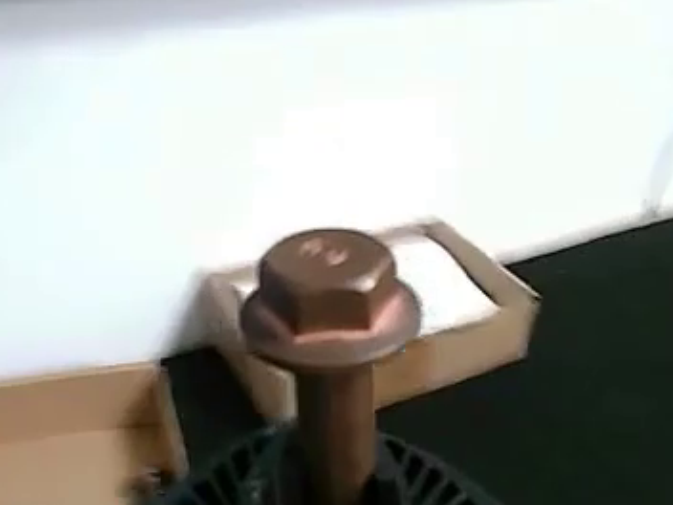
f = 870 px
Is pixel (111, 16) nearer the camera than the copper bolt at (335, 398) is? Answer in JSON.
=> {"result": false}
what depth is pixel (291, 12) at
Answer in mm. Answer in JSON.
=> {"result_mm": 486}
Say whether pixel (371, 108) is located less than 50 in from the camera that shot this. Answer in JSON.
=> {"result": true}
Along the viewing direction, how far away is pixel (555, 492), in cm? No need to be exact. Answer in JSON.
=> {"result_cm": 47}
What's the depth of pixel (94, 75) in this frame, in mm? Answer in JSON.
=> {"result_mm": 454}
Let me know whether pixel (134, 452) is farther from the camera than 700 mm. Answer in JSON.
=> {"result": false}
